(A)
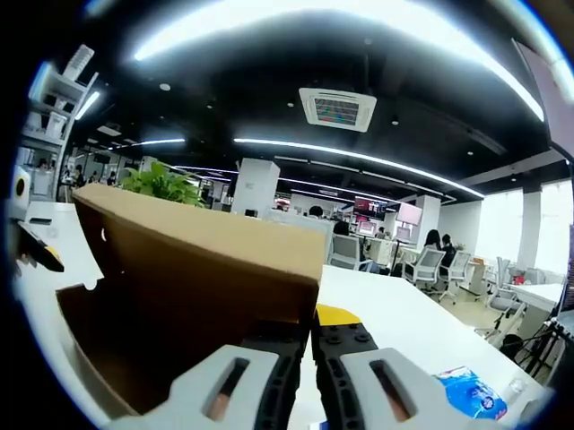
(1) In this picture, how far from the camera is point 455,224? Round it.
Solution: Around 13 feet.
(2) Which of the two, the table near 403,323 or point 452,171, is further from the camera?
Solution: Point 452,171.
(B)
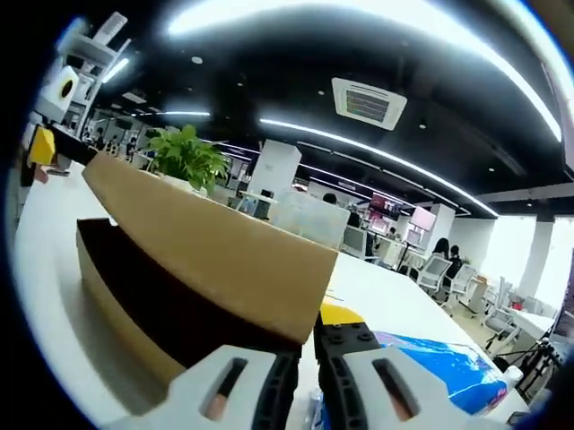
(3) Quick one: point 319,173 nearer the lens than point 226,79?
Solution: Nope.
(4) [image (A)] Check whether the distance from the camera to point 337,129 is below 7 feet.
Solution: Nope.
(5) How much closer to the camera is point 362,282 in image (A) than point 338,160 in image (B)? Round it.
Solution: 14 feet.
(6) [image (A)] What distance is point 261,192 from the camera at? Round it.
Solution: Around 18 feet.
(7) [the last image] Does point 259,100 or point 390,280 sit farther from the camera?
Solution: Point 259,100.
